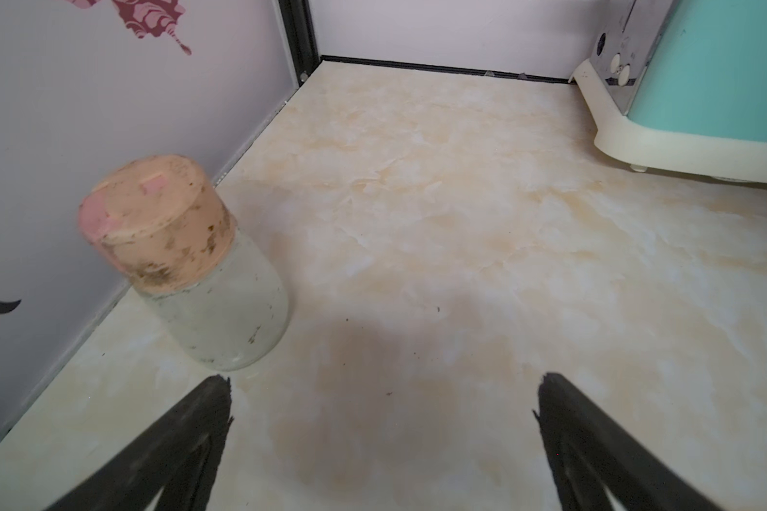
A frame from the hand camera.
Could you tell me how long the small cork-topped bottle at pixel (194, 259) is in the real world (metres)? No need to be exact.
0.11 metres
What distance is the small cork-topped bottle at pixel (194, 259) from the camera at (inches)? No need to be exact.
6 inches
